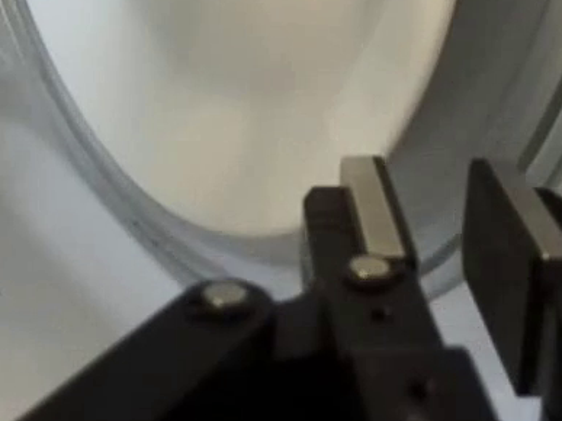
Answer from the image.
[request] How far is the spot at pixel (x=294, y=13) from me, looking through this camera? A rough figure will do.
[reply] ~21 cm
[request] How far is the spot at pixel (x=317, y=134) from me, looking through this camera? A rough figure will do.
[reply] ~22 cm
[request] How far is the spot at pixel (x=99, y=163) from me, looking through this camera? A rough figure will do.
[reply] ~32 cm
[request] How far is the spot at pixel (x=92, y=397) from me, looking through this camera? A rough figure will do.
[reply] ~11 cm
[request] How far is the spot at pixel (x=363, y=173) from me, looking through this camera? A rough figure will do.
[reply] ~16 cm
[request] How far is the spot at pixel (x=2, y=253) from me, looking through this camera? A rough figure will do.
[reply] ~32 cm
